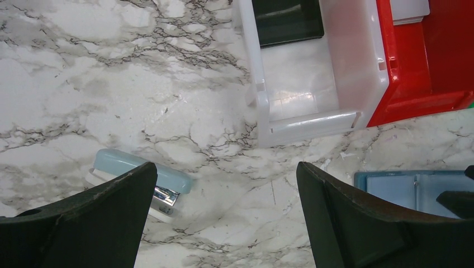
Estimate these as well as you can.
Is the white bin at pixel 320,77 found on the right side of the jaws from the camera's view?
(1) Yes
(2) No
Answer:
1
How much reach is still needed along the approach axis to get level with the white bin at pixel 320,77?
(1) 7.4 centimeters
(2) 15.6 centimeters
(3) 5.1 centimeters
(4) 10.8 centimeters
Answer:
2
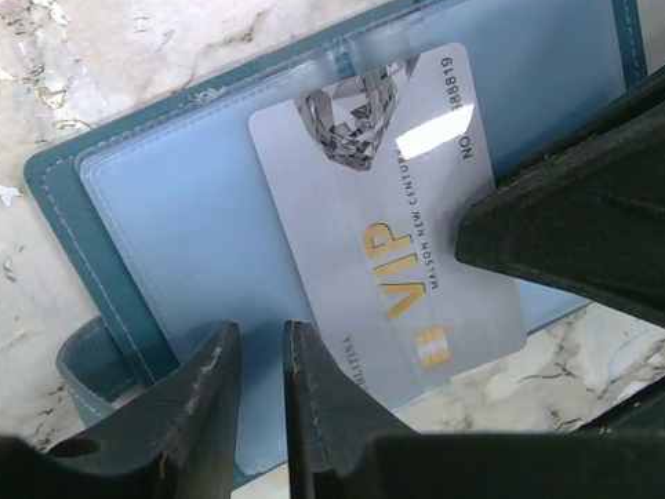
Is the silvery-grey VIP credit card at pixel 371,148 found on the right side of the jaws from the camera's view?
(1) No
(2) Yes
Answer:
2
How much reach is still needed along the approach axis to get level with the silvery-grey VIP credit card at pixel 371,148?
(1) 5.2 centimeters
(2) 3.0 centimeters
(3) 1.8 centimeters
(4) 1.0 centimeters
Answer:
2
